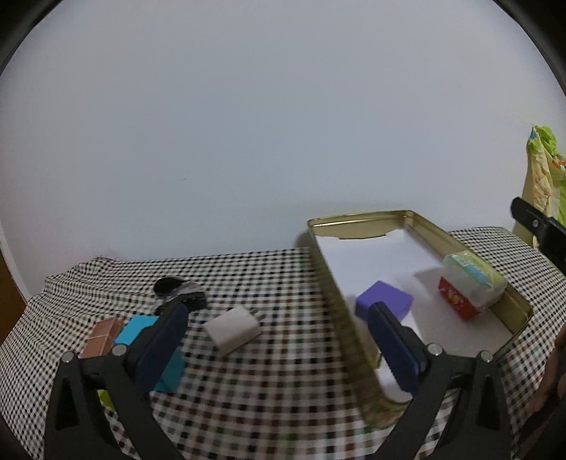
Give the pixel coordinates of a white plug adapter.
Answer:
(234, 329)

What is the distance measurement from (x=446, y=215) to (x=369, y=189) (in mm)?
196

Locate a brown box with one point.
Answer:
[101, 336]

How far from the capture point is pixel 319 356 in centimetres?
17.3

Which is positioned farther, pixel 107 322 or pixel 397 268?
pixel 397 268

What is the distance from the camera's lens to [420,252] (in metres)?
0.291

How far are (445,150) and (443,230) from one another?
6.69 inches

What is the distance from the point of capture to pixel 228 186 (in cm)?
33.5

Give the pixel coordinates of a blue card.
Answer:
(136, 329)

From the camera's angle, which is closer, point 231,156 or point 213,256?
point 231,156

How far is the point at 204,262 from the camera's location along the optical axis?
0.345 meters

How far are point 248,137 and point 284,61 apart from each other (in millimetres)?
138

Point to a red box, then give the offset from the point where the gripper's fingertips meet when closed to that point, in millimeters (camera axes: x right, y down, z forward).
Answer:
(456, 301), offset (196, 32, 41)

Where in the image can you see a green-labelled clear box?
(474, 272)

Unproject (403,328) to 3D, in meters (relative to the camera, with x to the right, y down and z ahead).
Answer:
(0.055, 0.038, 0.079)

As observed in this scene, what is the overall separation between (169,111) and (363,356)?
40.2 centimetres

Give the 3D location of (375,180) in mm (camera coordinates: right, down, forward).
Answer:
(160, -100, 326)

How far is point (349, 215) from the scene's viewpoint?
33.7 cm

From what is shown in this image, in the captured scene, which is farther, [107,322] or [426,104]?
[426,104]

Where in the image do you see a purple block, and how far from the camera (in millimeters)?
(386,295), 163 millimeters

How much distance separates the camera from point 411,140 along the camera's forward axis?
0.290m

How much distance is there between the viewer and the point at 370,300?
161 millimetres

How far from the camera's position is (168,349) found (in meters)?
0.078
